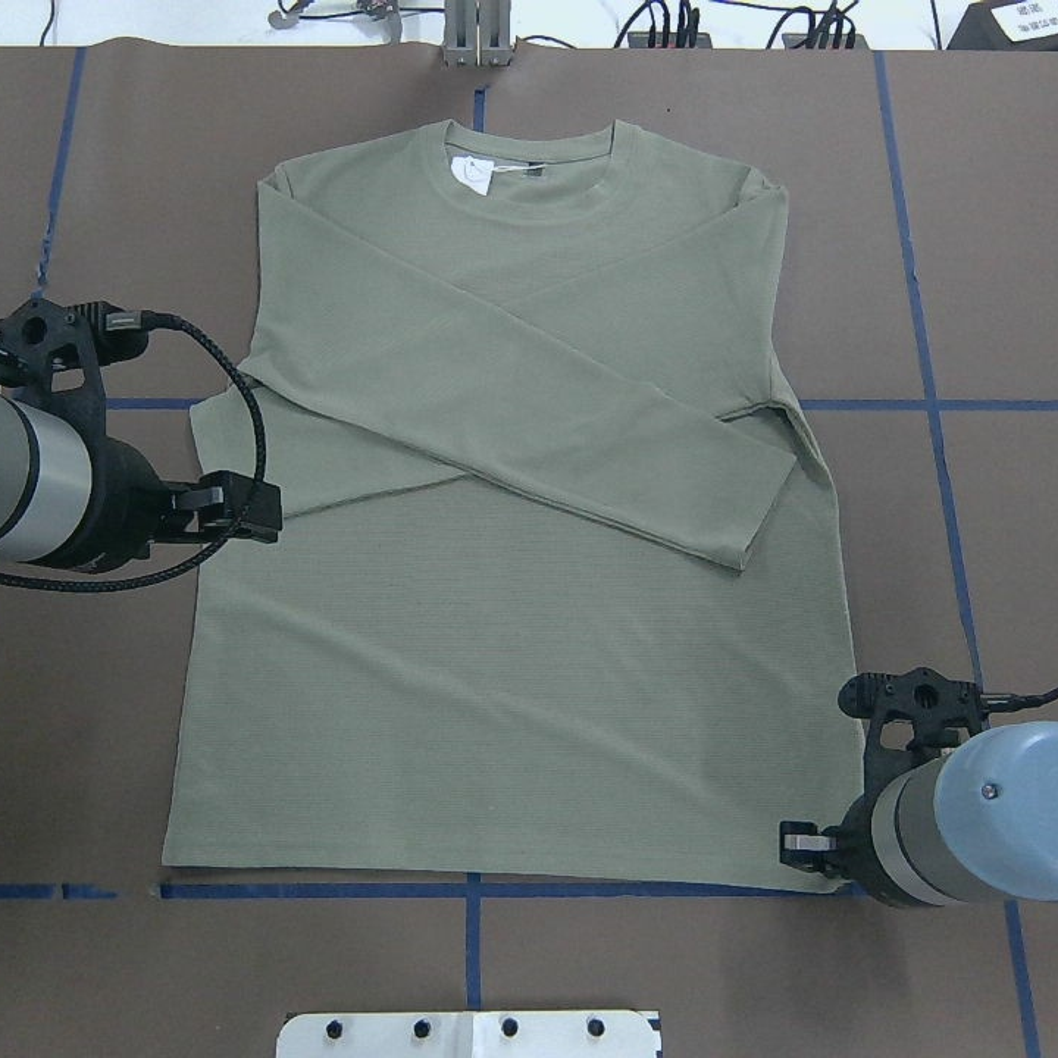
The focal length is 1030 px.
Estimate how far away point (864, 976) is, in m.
0.739
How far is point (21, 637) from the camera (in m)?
0.824
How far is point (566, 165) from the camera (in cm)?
98.1
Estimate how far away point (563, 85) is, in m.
1.028
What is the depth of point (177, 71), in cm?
102.7
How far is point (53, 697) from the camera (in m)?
0.803
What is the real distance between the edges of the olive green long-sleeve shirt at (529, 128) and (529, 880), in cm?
69.2
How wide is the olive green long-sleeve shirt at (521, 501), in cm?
53.5
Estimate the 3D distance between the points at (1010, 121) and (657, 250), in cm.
39.7
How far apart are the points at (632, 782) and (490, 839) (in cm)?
11.7
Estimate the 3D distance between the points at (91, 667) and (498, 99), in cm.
65.9
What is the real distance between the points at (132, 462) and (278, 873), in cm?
36.8
